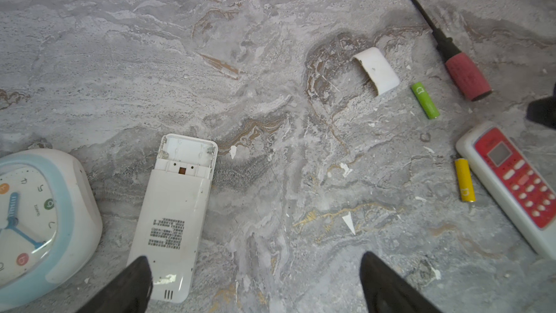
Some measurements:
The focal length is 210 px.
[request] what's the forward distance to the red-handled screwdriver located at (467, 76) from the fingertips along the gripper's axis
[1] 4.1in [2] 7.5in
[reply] 2
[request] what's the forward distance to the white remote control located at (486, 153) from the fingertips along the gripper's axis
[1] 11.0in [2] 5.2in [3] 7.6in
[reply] 2
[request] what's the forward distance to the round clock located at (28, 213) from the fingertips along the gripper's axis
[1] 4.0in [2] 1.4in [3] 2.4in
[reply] 3
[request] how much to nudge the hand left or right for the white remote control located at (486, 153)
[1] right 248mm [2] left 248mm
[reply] 1
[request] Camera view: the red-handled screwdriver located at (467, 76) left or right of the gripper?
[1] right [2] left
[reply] 1
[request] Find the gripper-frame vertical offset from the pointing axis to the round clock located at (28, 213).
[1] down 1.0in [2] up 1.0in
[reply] 1
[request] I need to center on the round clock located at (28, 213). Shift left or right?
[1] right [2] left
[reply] 2
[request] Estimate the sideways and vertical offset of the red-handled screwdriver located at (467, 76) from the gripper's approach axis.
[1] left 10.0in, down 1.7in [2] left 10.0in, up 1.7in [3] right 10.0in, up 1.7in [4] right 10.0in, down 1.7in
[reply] 3
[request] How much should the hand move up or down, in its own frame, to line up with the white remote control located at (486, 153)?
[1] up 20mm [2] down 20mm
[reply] 2
